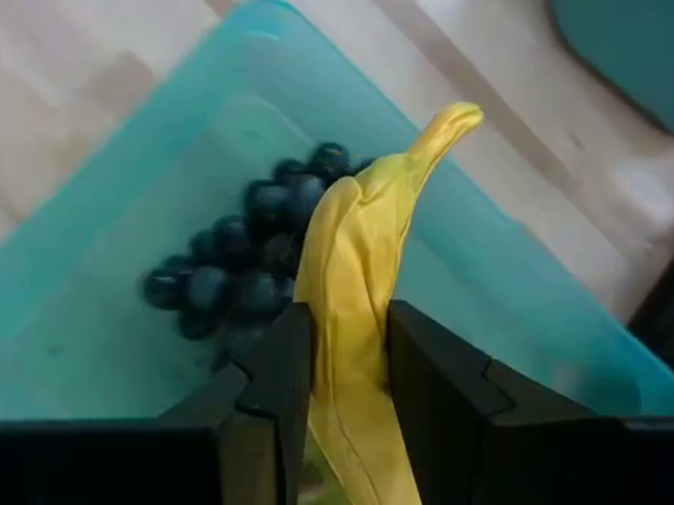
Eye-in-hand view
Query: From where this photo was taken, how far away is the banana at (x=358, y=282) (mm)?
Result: 102 mm
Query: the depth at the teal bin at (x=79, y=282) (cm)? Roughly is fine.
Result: 20 cm
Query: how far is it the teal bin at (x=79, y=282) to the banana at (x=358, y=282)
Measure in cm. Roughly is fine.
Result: 15 cm
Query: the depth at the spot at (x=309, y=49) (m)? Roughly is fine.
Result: 0.23 m
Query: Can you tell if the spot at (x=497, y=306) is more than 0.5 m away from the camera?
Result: No
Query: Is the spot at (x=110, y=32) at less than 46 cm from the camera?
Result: Yes
